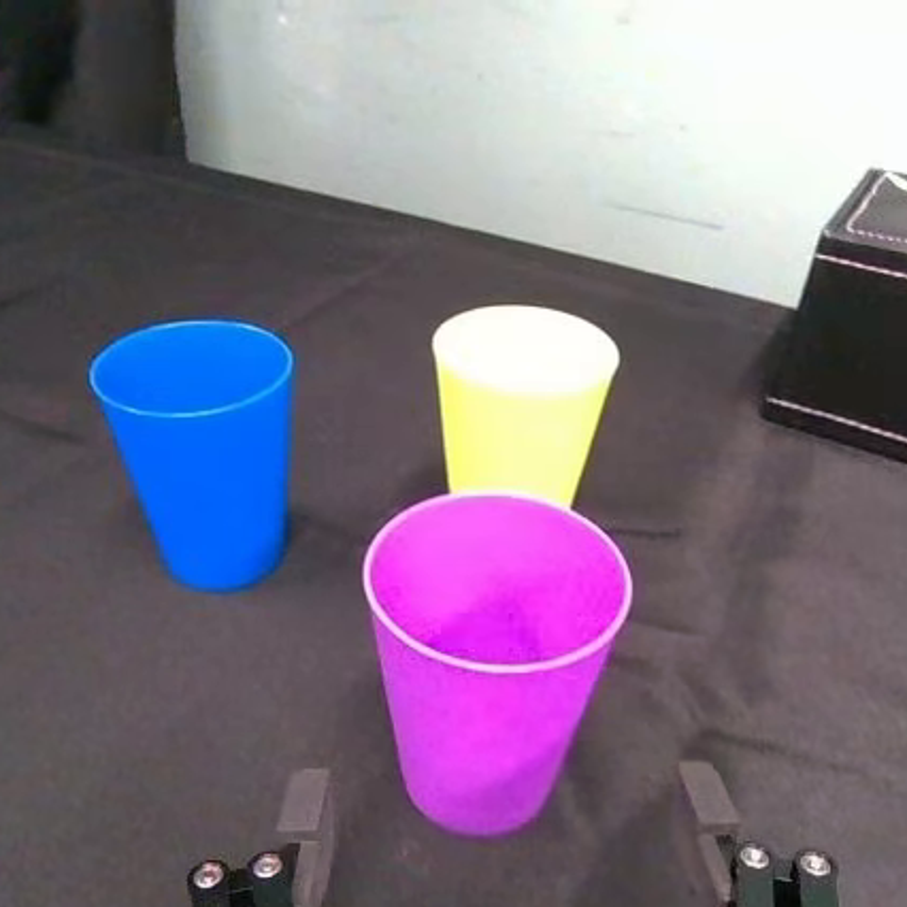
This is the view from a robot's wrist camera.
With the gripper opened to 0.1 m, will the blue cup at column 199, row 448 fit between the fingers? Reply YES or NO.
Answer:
YES
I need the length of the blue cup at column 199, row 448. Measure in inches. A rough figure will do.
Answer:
Estimated 4 in.
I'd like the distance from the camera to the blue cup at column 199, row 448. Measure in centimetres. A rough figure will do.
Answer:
About 26 cm from the camera.
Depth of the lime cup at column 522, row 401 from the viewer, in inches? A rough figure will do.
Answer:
That's 11 in.
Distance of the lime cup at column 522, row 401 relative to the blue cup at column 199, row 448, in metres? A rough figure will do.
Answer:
Best guess: 0.10 m.
